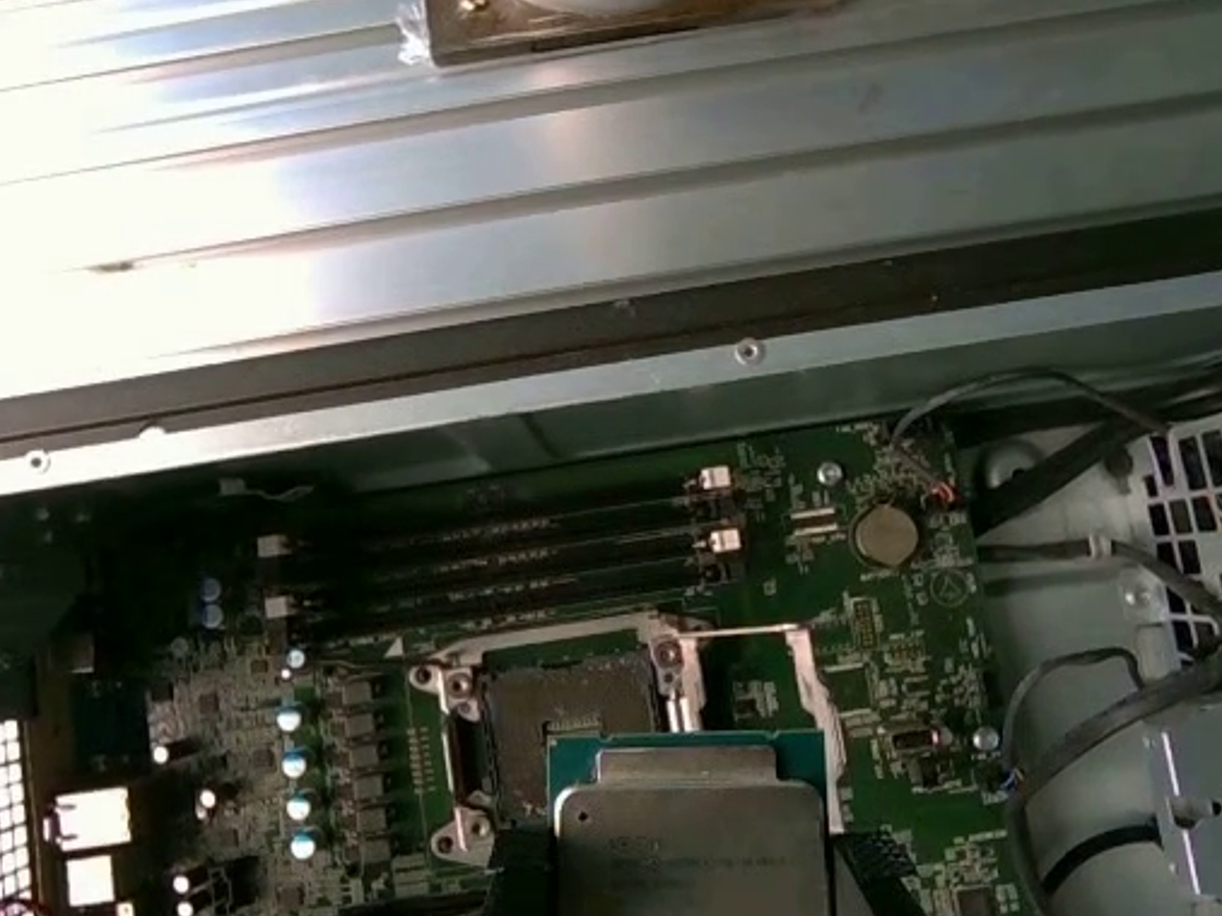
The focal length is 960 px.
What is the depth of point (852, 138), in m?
0.340
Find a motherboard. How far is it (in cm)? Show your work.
Location: (372, 666)
Opposite edges: (153, 755), (990, 679)
Size in the image = √((990 - 153)² + (755 - 679)²) = 840 px
Real size ≈ 27.8 cm
Depth = focal length · real size / size in the image = 960 · 27.8 / 840 = 31.8 cm
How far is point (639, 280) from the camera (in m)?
0.340
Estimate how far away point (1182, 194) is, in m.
0.332
